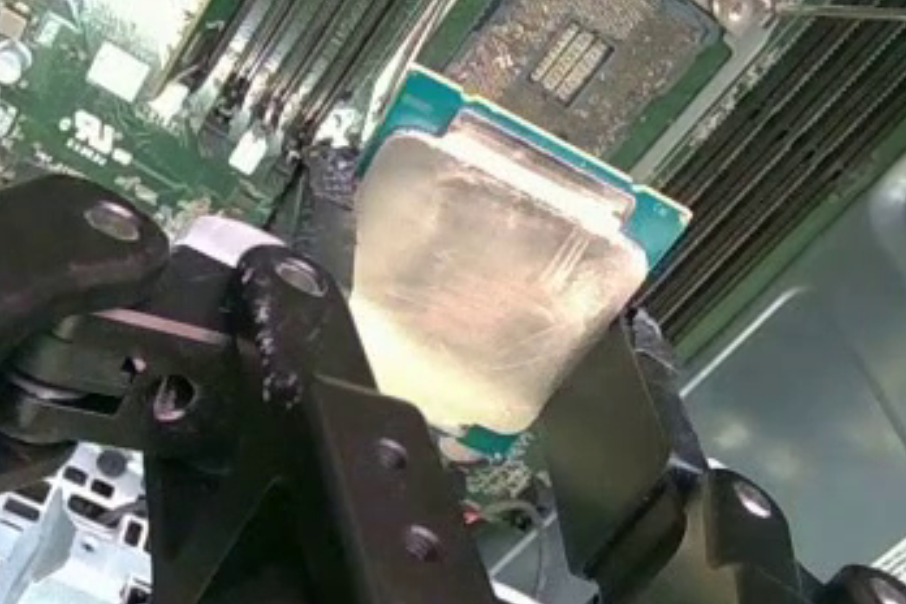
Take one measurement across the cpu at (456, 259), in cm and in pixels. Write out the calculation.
Physical span ≈ 4.0 cm
Edges: (355, 205), (596, 335)
Span in pixels = √((596 − 355)² + (335 − 205)²) = 274 px
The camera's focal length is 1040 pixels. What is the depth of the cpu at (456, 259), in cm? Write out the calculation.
Depth = focal length × physical span ÷ span in pixels = 1040 × 4.0 ÷ 274 = 15.2 cm
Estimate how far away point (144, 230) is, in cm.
10.7
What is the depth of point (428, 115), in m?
0.15
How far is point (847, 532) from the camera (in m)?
0.23
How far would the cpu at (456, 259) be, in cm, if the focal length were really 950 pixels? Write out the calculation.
Depth = focal length × physical span ÷ span in pixels = 950 × 4.0 ÷ 274 = 13.9 cm
